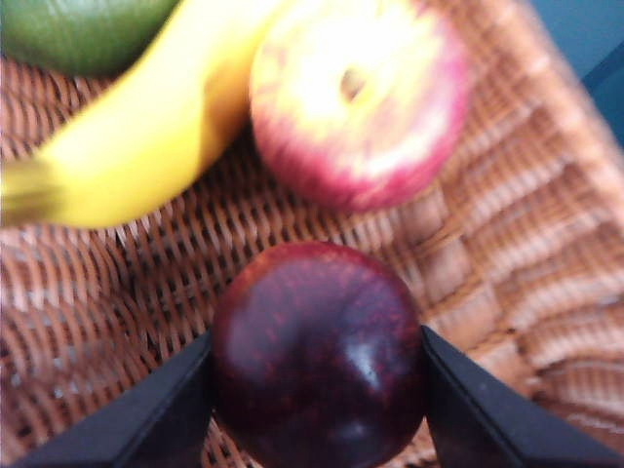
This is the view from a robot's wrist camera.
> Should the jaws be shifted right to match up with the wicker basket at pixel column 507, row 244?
yep
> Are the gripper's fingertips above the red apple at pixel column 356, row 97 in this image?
nope
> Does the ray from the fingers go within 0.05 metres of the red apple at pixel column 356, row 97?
nope
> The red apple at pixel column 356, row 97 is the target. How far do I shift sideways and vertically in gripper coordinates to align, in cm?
1.0 to the right; 6.3 up
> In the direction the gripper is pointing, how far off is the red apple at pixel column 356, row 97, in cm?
2.7
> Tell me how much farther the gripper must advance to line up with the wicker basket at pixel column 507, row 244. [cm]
4.7
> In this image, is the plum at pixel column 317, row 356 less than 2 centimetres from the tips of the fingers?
nope
